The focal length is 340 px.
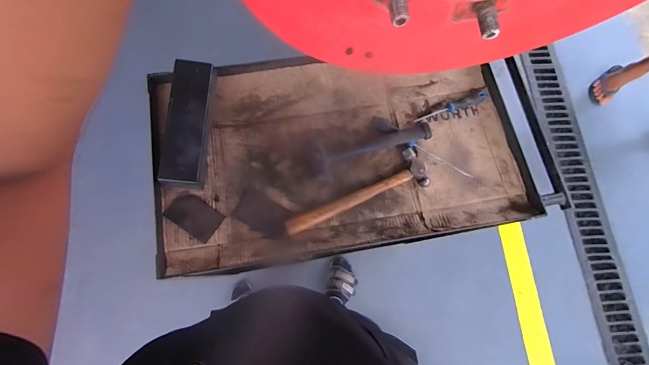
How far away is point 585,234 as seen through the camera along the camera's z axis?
5.583 ft

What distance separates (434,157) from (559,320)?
4.416ft

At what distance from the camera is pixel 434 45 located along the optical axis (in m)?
0.29

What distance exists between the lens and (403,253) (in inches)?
57.80

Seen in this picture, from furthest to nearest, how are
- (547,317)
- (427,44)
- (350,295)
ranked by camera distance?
(547,317)
(350,295)
(427,44)

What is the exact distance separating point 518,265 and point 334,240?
1.19m

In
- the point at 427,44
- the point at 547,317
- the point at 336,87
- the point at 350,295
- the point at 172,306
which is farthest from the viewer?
the point at 547,317

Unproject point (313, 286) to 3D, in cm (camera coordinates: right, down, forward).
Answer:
(-5.2, 42.8, 142.7)

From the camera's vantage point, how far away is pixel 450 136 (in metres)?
0.83

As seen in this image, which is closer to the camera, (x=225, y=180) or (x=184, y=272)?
(x=184, y=272)

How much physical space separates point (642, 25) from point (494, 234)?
152.9cm

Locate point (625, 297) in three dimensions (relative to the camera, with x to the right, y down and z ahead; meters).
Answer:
(1.261, 0.482, 1.553)

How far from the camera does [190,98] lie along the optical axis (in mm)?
701

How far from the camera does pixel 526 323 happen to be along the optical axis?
5.010 ft

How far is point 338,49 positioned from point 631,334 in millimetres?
1899

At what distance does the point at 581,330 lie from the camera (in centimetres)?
156.9

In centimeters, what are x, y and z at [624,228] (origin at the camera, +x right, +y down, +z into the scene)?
(159.7, 24.1, 196.0)

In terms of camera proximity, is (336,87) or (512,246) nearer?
(336,87)

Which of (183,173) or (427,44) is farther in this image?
(183,173)

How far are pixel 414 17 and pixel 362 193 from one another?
525 mm

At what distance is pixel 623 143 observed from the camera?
77.18 inches

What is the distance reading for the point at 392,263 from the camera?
146.9 centimetres

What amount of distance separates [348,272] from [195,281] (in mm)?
870
